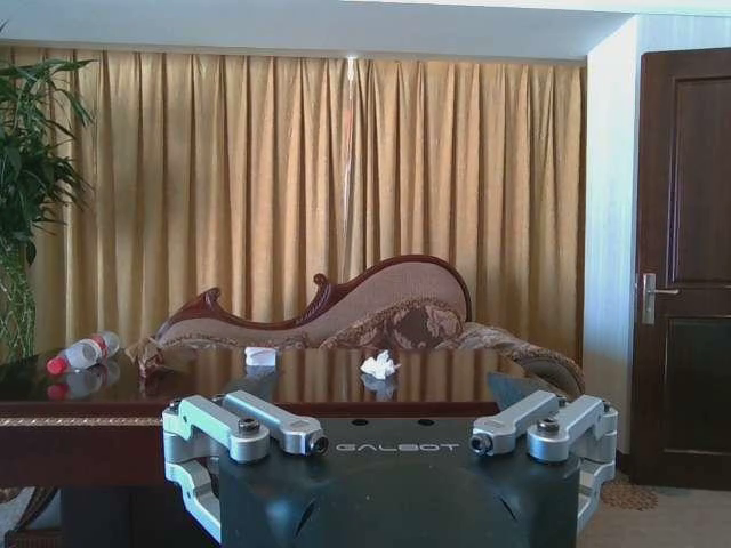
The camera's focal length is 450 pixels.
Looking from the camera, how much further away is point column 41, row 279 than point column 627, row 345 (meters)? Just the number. 0.62
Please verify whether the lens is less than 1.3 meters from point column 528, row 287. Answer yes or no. No
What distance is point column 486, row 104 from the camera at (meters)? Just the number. 2.98
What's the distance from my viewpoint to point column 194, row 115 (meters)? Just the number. 2.85
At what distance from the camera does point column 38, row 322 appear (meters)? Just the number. 2.80
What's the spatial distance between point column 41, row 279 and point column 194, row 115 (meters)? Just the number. 1.42
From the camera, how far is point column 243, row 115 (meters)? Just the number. 2.85
